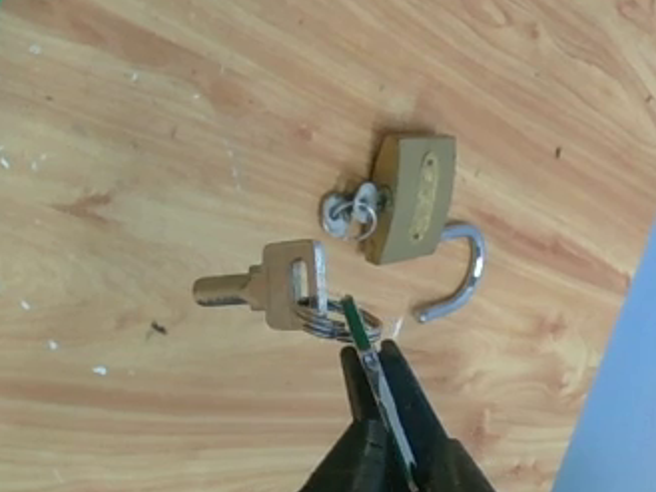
<question>How long is the brass padlock (millimetres)?</question>
<answer>65</answer>
